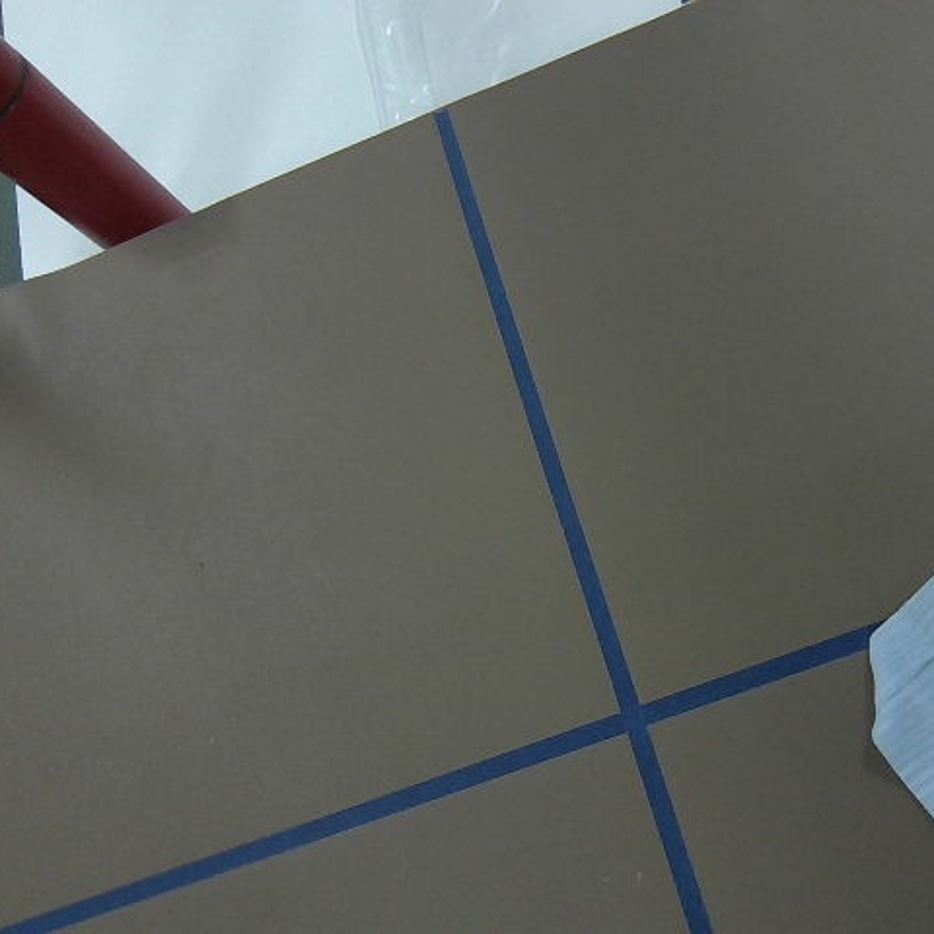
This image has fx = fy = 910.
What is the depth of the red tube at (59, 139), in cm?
56.9
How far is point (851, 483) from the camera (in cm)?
45.4
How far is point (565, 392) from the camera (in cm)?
50.3
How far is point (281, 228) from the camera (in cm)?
58.1
